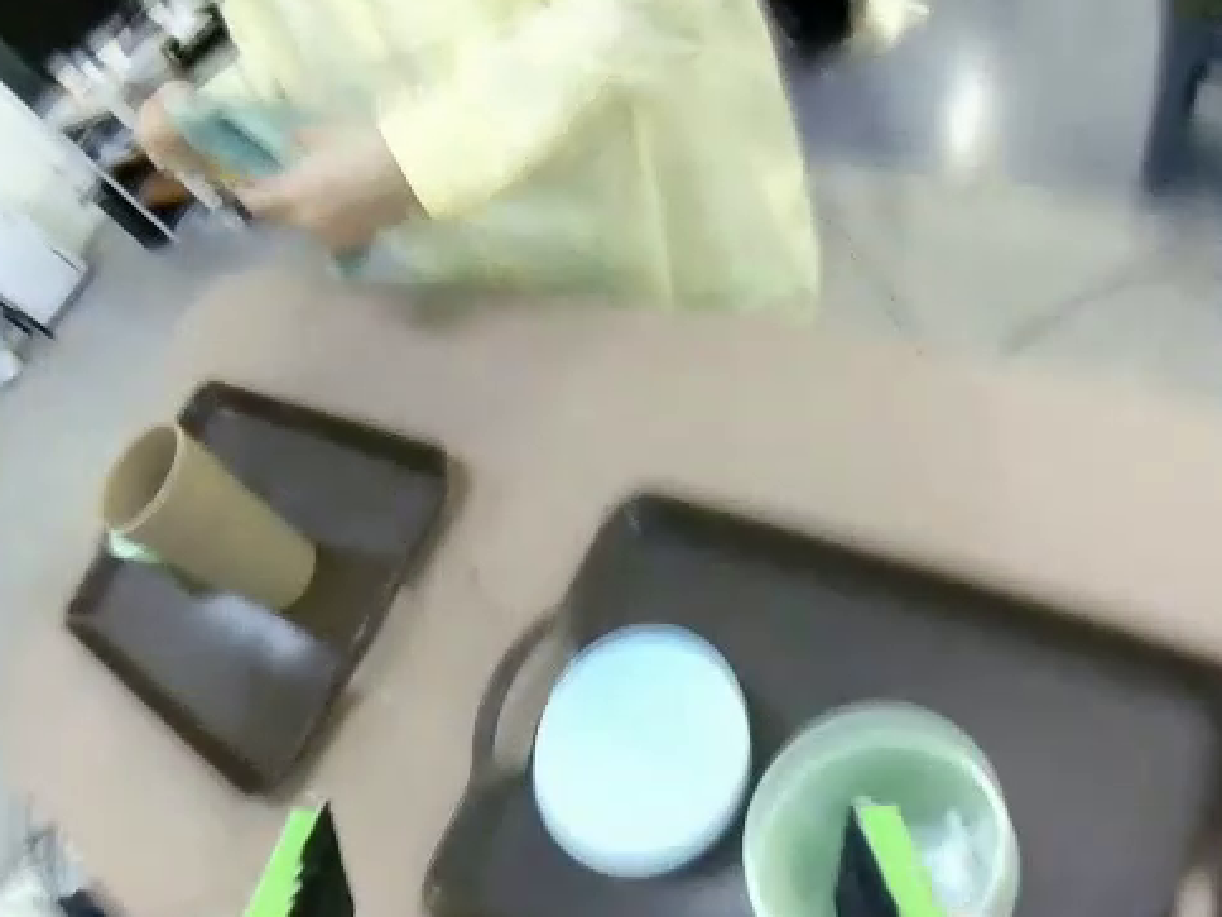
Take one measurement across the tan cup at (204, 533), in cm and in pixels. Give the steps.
Real span ≈ 7.3 cm
Endpoints: (179, 570), (241, 483)
Span in pixels = √((241 - 179)² + (570 - 483)²) = 107 px
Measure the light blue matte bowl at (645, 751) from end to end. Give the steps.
Real span ≈ 12.6 cm
Endpoints: (642, 627), (642, 875)
Span in pixels = 875 - 627 = 248 px
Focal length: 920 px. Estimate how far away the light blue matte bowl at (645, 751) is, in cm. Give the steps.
Depth = focal length · real span / span in pixels = 920 · 12.6 / 248 = 46.7 cm
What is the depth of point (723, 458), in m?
0.556
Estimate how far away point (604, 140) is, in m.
0.578
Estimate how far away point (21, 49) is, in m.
2.615
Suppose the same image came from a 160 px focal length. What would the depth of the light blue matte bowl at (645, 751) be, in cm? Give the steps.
Depth = focal length · real span / span in pixels = 160 · 12.6 / 248 = 8.1 cm
